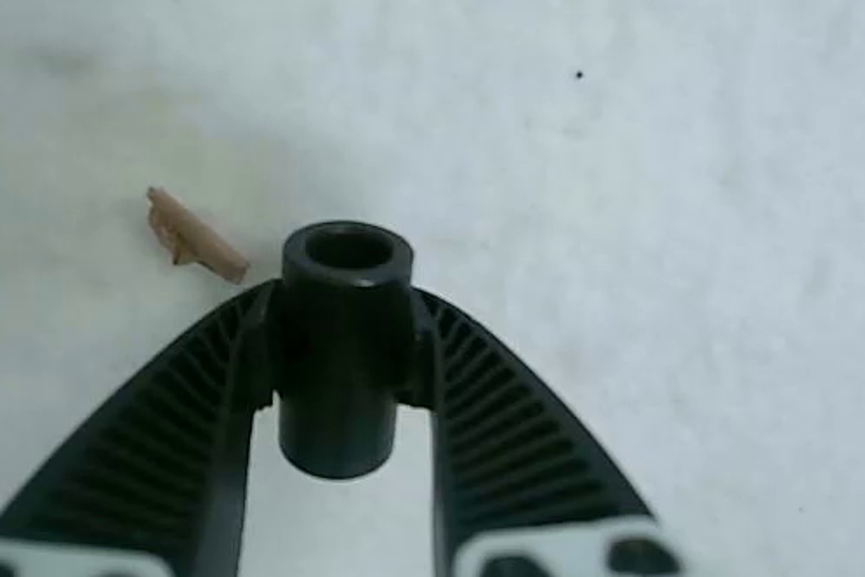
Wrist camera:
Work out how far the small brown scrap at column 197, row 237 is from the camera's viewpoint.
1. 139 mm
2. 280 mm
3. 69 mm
1.
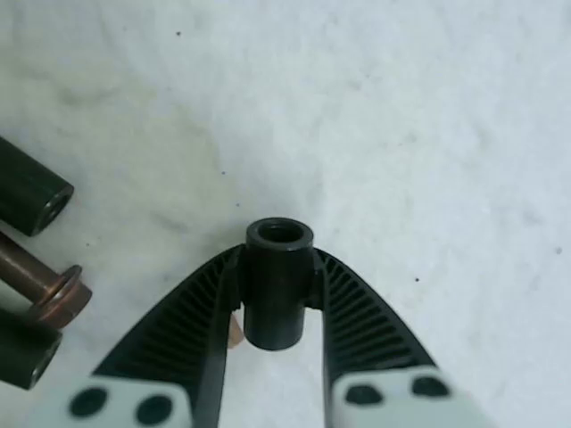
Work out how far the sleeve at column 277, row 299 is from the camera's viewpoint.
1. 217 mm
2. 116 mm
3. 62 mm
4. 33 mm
2.
